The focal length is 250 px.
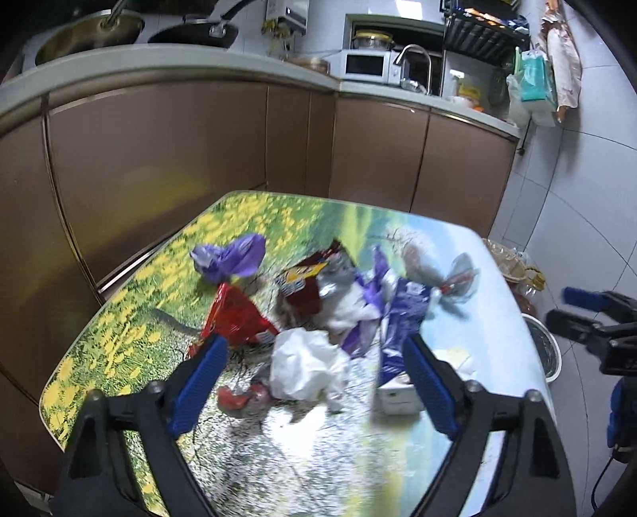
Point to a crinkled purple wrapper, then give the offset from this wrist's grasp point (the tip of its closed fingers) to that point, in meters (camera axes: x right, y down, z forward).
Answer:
(231, 259), offset (-0.095, -0.045, 0.135)

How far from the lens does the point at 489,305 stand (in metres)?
0.28

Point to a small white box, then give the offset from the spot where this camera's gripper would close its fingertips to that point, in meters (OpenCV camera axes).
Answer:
[394, 398], offset (0.057, 0.058, 0.020)

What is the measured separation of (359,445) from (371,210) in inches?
17.21

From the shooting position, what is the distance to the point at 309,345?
0.602 feet

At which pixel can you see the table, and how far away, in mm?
(131, 318), 230 mm

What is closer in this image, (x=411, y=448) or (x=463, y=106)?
(x=411, y=448)

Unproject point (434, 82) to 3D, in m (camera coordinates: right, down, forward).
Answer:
(0.800, -1.253, 1.146)

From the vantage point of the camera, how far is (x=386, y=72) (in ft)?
3.77

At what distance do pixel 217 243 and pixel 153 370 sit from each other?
9.03 inches

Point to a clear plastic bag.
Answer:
(463, 278)

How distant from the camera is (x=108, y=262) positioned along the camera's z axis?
1.013 feet

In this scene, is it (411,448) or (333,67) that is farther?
(333,67)

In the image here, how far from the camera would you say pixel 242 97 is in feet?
1.54

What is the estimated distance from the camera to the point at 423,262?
298 mm

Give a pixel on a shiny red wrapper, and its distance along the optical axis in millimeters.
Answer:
(235, 318), 192 millimeters

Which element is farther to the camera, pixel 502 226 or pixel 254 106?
pixel 502 226

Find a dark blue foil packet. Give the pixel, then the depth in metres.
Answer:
[400, 330], 0.197 metres

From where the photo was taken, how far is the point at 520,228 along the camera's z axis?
2.584ft

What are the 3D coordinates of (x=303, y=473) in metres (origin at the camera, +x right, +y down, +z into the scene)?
(-0.009, 0.152, 0.133)

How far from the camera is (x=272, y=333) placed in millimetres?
219

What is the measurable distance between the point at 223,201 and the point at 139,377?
41.3cm

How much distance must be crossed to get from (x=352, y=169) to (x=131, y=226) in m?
1.06
